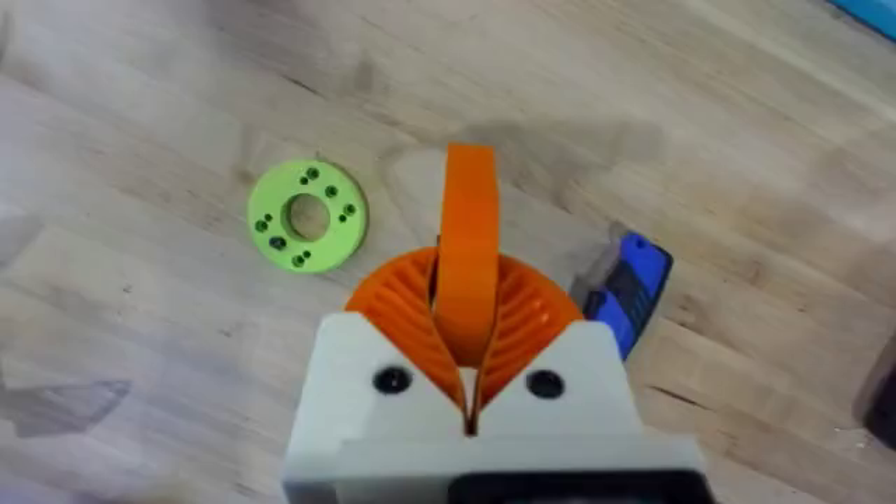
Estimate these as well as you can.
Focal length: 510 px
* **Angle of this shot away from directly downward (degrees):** 10
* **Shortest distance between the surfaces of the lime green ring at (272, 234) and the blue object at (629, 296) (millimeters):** 183
